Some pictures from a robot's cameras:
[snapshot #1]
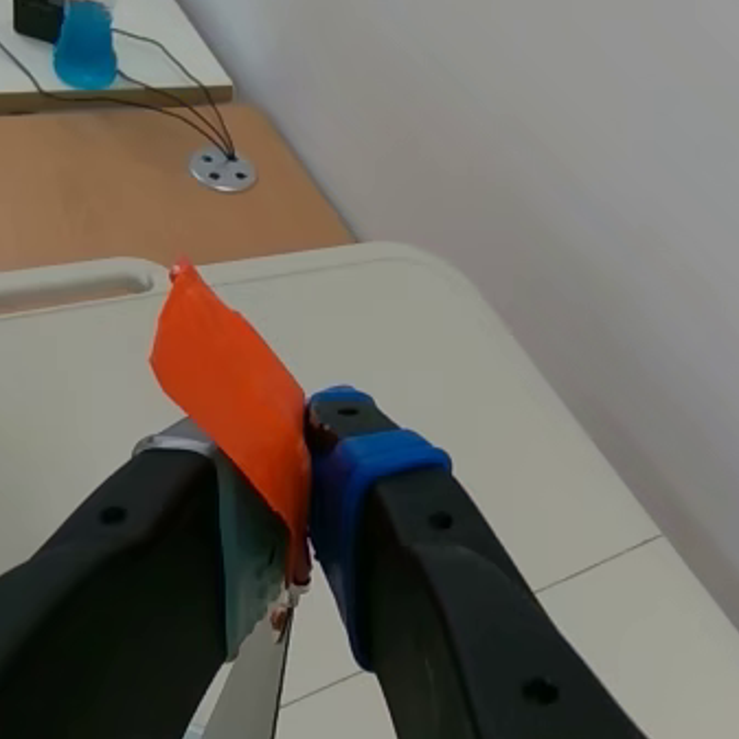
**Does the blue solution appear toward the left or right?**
left

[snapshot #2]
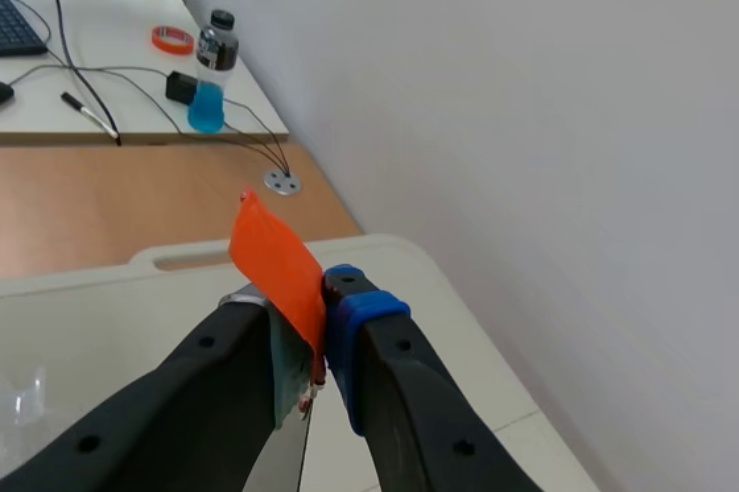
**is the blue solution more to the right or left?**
left

